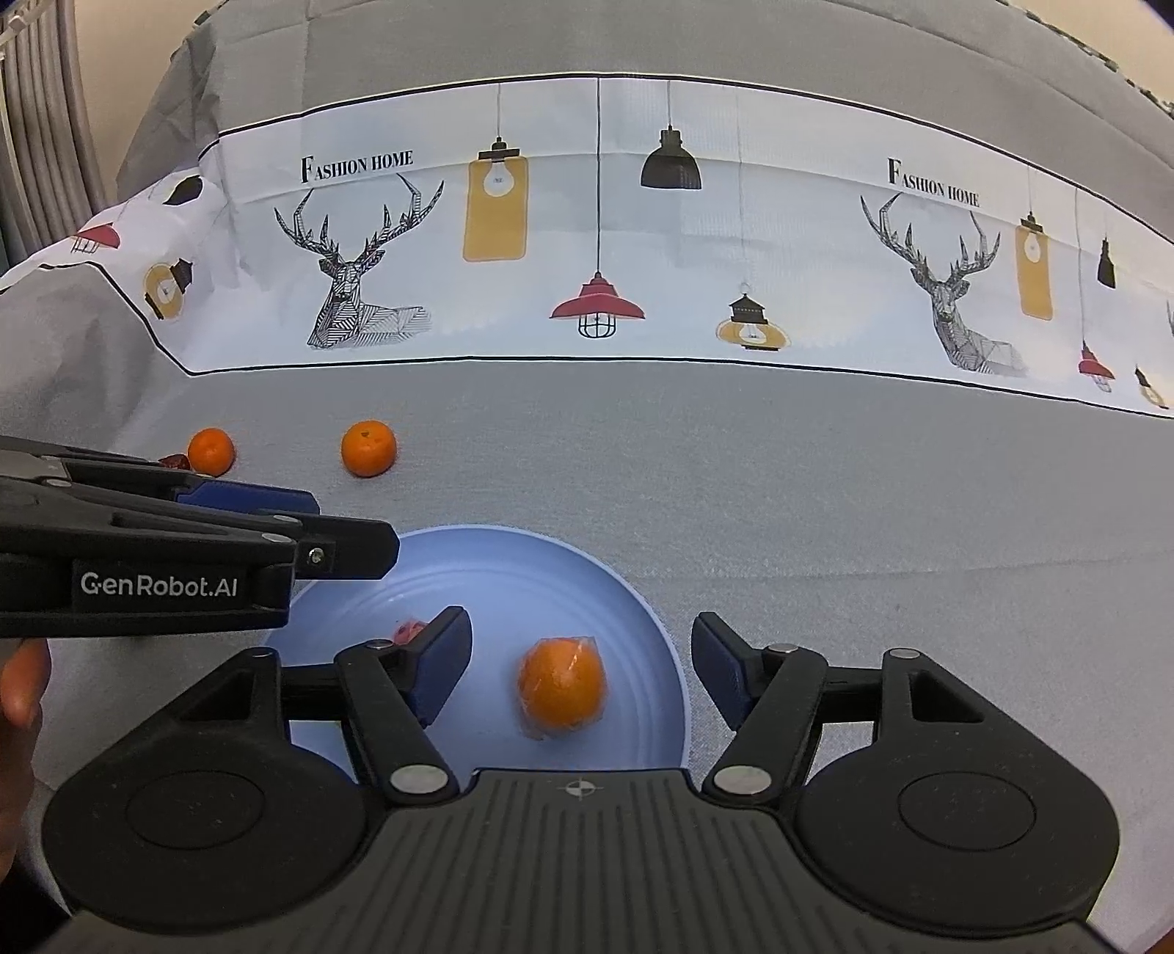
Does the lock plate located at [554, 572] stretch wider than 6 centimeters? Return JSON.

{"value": null}

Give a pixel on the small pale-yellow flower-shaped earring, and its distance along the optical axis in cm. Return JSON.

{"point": null, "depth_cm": null}

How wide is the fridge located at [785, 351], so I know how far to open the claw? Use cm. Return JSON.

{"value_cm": null}

